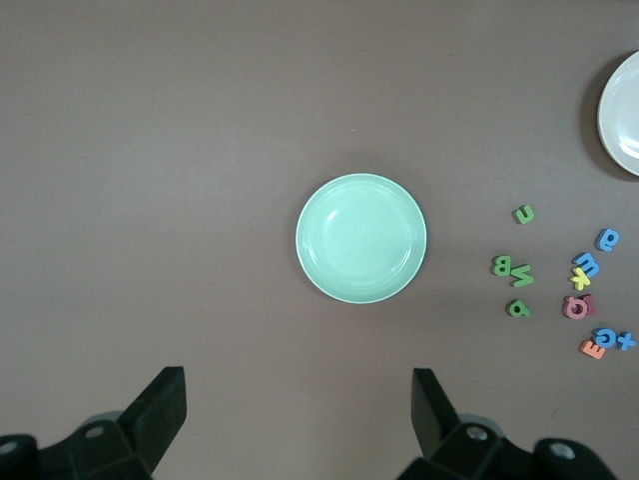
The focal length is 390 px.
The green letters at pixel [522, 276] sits 613 mm from the camera.
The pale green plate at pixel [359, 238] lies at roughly 613 mm from the camera.
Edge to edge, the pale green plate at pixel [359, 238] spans 200 mm.
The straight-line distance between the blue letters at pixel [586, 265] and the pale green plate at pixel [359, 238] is 363 mm.
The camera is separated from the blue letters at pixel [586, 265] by 610 mm.
